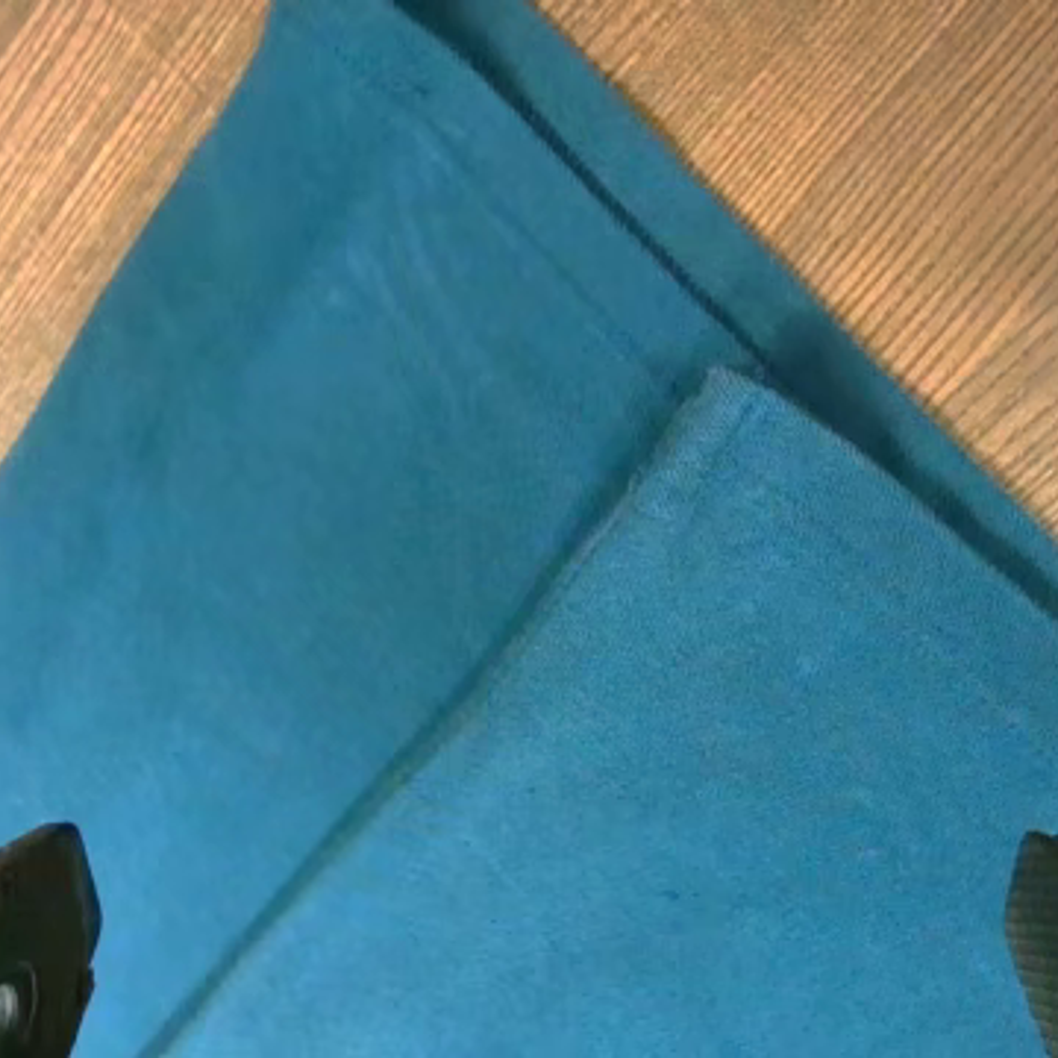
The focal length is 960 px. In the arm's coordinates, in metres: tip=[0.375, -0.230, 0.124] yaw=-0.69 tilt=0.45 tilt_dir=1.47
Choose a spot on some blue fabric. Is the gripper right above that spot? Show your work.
Blue fabric: at (442, 283)
Going straight down, the gripper lands at: (722, 647)
Offset right in the image ~ -0.070 m
Offset up in the image ~ 0.086 m
Image right, in the arm's axes = (cos(yaw), sin(yaw)) = (cos(-0.69), sin(-0.69)) = (0.771, -0.637)
Image up, in the arm's axes = (-sin(yaw), cos(yaw)) = (0.637, 0.771)
Move = offset right * image right + offset up * image up = -0.070 * (0.771, -0.637) + 0.086 * (0.637, 0.771) = (0.001, 0.111) m
Target = tip + move = (0.375, -0.230) + (0.001, 0.111) = (0.376, -0.119) m
Distance to move = sqrt(0.001**2 + 0.111**2) = 0.111 m
Lined up (within 0.02 m)? 0.111 >= 0.02, so no
